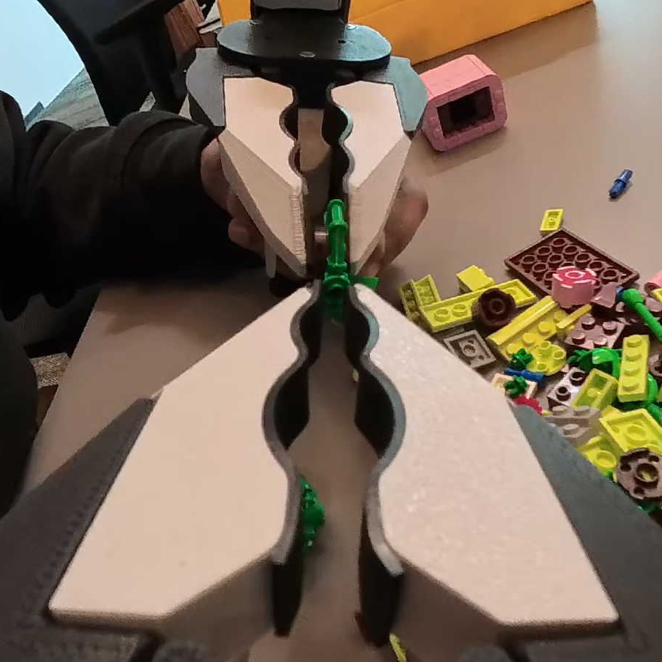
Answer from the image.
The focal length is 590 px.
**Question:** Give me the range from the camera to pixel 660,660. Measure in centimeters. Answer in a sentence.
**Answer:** Relative to the camera, pixel 660,660 sits at a depth of 5.9 centimeters.

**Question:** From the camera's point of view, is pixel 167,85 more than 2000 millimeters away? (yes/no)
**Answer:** No

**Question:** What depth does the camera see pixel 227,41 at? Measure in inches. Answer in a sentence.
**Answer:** In this image, the depth of pixel 227,41 is roughly 9.4 inches.

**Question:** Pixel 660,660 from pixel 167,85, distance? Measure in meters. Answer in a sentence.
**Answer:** The estimated distance from pixel 167,85 to pixel 660,660 is 1.257 meters.

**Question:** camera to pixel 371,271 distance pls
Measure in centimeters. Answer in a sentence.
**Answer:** Measured from the camera, pixel 371,271 is 24.1 centimeters away.

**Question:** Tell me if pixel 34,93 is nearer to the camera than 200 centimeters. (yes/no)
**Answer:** No

